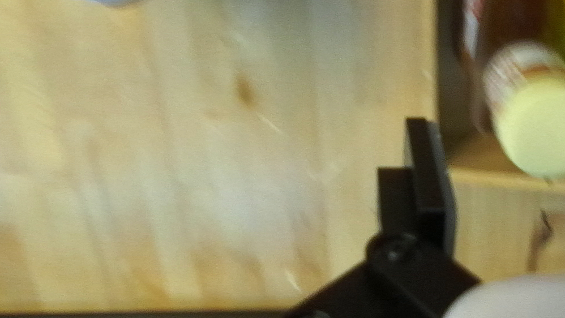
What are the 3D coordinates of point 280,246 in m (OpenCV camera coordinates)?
(0.000, 0.071, 0.494)

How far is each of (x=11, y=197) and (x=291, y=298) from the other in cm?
24.0

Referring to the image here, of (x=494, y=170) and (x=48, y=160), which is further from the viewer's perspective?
(x=48, y=160)

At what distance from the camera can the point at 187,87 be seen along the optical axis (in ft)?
1.45

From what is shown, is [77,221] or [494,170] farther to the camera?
[77,221]

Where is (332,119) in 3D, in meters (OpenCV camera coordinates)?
(0.038, -0.030, 0.436)

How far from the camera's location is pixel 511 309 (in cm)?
8.5

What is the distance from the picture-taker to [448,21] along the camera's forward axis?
1.107 ft

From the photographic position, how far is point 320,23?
1.326 feet

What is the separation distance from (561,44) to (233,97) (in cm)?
24.4

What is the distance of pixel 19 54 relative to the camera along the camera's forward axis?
450mm

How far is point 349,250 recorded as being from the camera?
19.17 inches

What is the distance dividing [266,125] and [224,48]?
6.5 cm

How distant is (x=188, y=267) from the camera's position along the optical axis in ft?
1.70

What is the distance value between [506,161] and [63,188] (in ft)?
1.12

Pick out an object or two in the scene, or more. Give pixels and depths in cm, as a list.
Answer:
- leaning cream-lidded jar (550,128): 19.2 cm

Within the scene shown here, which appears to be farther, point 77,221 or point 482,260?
point 77,221

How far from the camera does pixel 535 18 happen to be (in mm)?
245
